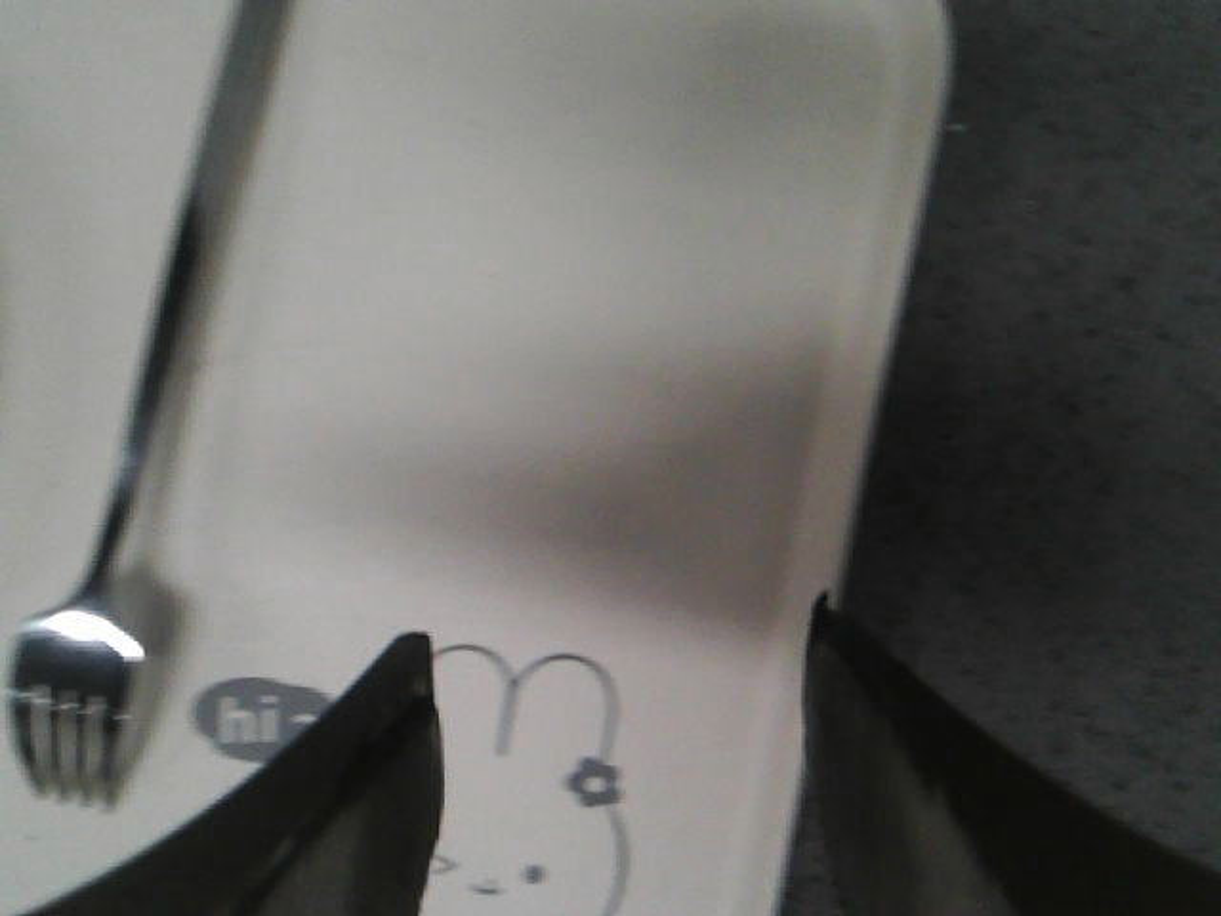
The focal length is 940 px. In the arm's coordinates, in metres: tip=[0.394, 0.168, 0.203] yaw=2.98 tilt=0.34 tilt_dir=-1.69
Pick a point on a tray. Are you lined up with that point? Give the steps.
Tray: at (575, 287)
Where the gripper would land: (631, 576)
Error right in the image: about -0.011 m
Error up in the image: about 0.061 m
Image right, in the arm's axes = (cos(yaw), sin(yaw)) = (cos(2.98), sin(2.98)) = (-0.987, 0.161)
Image up, in the arm's axes = (-sin(yaw), cos(yaw)) = (-0.161, -0.987)
Move = error right * image right + error up * image up = -0.011 * (-0.987, 0.161) + 0.061 * (-0.161, -0.987) = (0.001, -0.062) m
Target = tip + move = (0.394, 0.168) + (0.001, -0.062) = (0.395, 0.106) m
Length of the move = sqrt(0.001^2 + (-0.062)^2) = 0.062 m
Lined up (within 0.02 m)? 0.062 >= 0.02, so no
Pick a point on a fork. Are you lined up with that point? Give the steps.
Fork: at (115, 537)
Where the gripper would land: (631, 576)
Error right in the image: about -0.106 m
Error up in the image: about 0.011 m
Image right, in the arm's axes = (cos(yaw), sin(yaw)) = (cos(2.98), sin(2.98)) = (-0.987, 0.161)
Image up, in the arm's axes = (-sin(yaw), cos(yaw)) = (-0.161, -0.987)
Move = error right * image right + error up * image up = -0.106 * (-0.987, 0.161) + 0.011 * (-0.161, -0.987) = (0.103, -0.028) m
Target = tip + move = (0.394, 0.168) + (0.103, -0.028) = (0.497, 0.140) m
Length of the move = sqrt(0.103^2 + (-0.028)^2) = 0.107 m
Lined up (within 0.02 m)? 0.107 >= 0.02, so no
